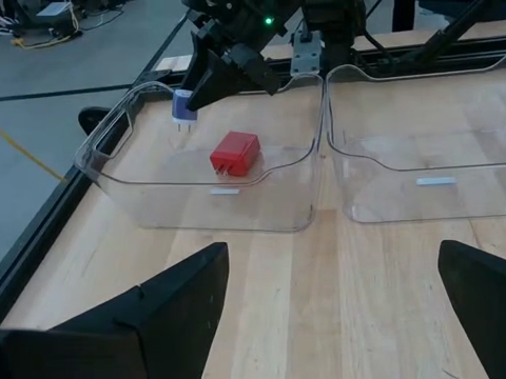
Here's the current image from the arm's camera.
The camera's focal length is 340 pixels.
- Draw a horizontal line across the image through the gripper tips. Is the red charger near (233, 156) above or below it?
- Above.
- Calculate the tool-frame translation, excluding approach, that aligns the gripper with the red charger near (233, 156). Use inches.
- Left 3.9 inches, down 2.0 inches.
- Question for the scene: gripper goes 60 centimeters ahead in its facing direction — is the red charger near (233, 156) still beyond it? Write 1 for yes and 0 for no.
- 0
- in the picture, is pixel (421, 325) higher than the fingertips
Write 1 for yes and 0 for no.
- 0.
